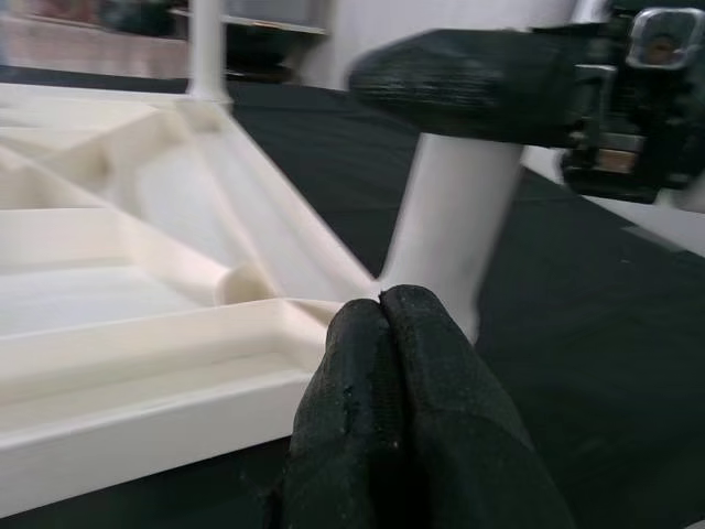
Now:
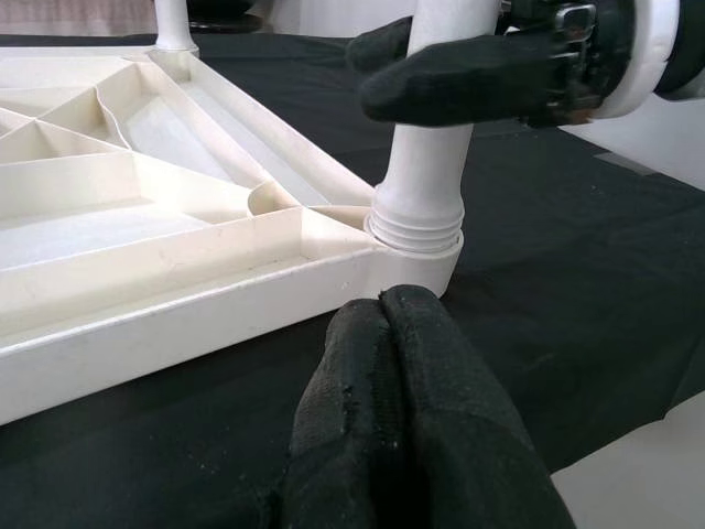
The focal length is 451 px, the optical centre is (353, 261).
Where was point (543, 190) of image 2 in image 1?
[565, 265]
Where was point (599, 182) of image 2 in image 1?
[627, 260]
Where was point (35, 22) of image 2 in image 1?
[79, 60]
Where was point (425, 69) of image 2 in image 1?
moved
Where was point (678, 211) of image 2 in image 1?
out of view
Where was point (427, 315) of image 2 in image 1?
on the gripper
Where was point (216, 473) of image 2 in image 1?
out of view
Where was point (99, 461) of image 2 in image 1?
out of view
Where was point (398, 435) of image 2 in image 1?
on the gripper
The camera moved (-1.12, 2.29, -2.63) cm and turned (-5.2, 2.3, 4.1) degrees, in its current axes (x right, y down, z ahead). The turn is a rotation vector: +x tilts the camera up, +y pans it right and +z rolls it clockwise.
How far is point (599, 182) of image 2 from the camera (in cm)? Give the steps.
Same point in image 1: (627, 260)
Lens distortion: small
With the camera's turn undone = (627, 260) rotated by (5.2, -2.3, -4.1) degrees = (602, 201)
Disparity in y = 201 - 182 = 19 px
Pixels from centre = 201 - 261 = -60 px
Depth = (focal length × move down - pixels from centre × move ahead) / disparity = (451 × 2.29 - (-60) × (-2.63)) / 19 = (1032.79 - 157.8) / 19 = 874.99 / 19 = 46.1 cm
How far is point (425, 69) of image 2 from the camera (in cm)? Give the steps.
Same point in image 1: it moved, so can't triangulate
Depth by eye ≈ 15.1 cm
